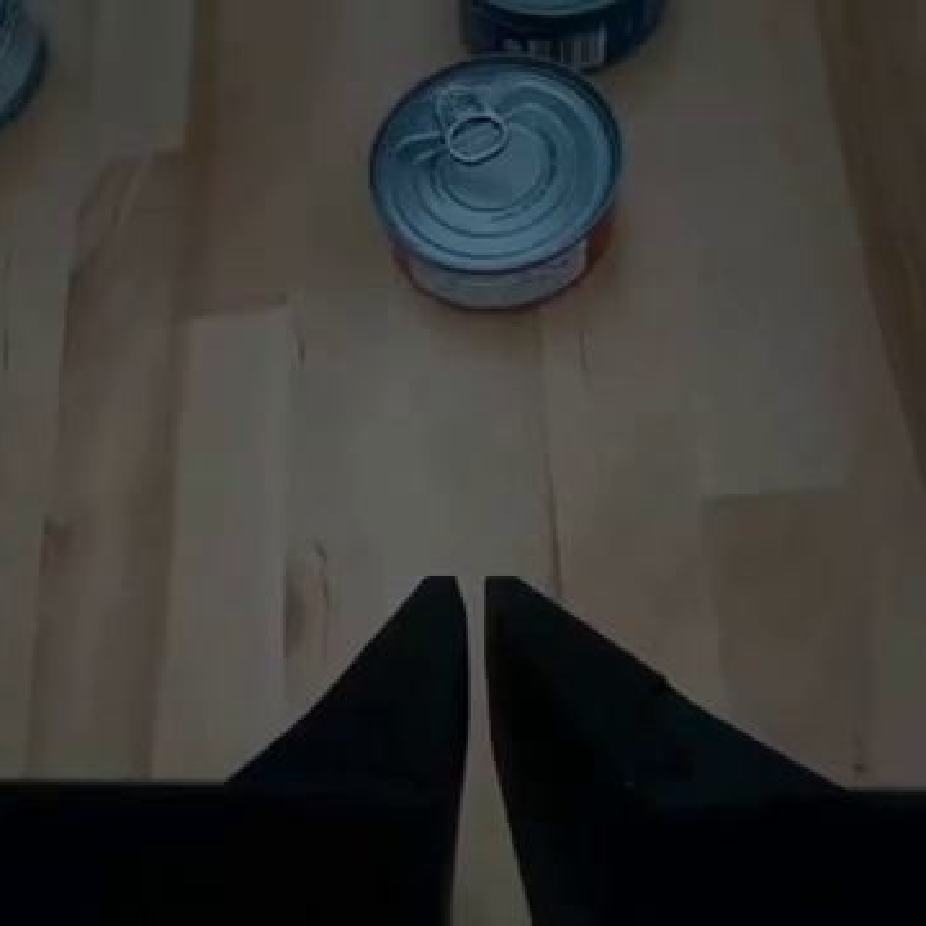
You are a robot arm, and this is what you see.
Q1. how far is the can seen at column 500, row 140 away from the gripper tips
Give it in centimetres. A rough figure will do.
A1. 22 centimetres

